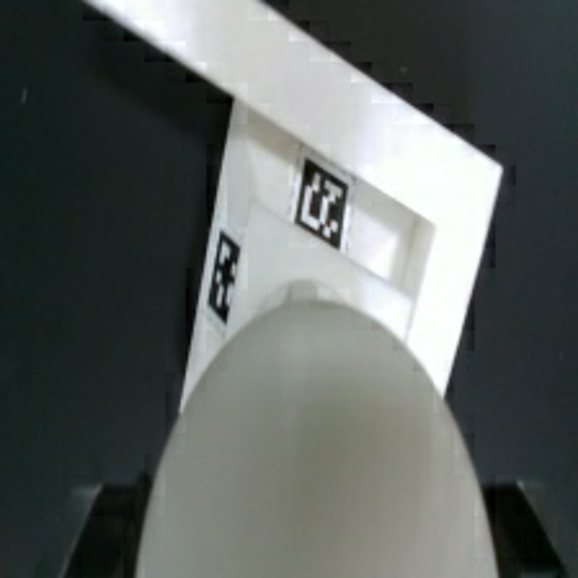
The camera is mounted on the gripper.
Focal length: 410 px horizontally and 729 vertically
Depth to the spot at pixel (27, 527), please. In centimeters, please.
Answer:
21.3 centimeters.
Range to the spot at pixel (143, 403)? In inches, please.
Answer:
7.9 inches.
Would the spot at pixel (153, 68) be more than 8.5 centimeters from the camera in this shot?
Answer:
Yep.
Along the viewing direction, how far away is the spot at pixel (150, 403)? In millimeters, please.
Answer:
201 millimeters.
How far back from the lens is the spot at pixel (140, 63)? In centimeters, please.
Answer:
17.7 centimeters.
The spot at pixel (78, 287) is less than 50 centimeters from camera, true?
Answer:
Yep.
